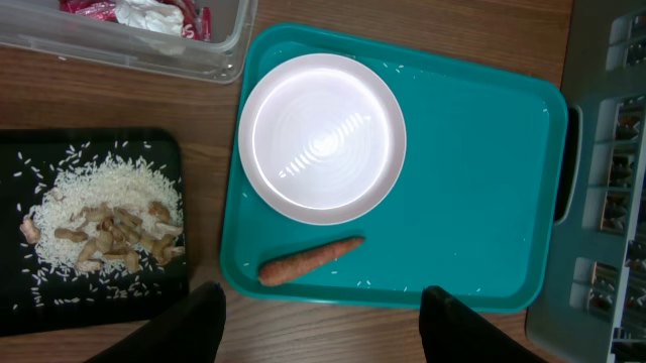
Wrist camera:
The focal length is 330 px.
Q1. Estimate how far from the lens the tissue at (151, 15) is. Reply in plain English.
A1. Close to 11.8in.

Q2. How much do the fingers need to go left or right to get in line with the tissue at (151, 15)? Reply in plain English.
A2. 6.3in to the left, approximately.

